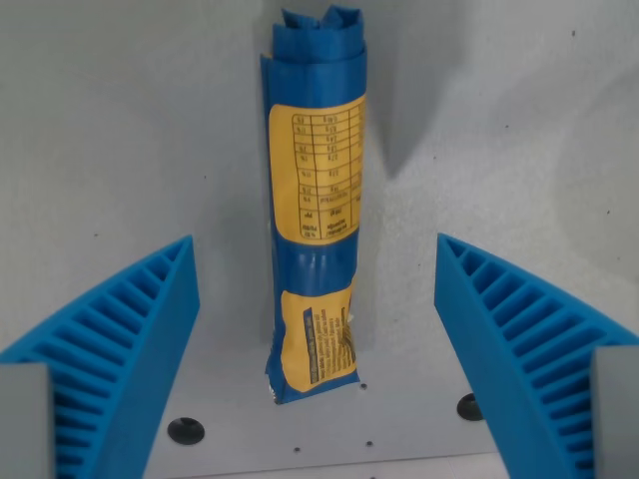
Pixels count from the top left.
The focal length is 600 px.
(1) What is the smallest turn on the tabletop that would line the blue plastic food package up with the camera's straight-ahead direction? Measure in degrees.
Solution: Approx. 2 deg
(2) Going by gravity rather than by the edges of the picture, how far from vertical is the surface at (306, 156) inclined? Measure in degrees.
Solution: Approx. 71 deg
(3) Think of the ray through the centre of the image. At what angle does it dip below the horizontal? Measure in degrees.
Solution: Approx. 63 deg
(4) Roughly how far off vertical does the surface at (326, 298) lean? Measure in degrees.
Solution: Approx. 77 deg
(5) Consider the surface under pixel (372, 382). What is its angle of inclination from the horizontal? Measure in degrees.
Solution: Approx. 0 deg
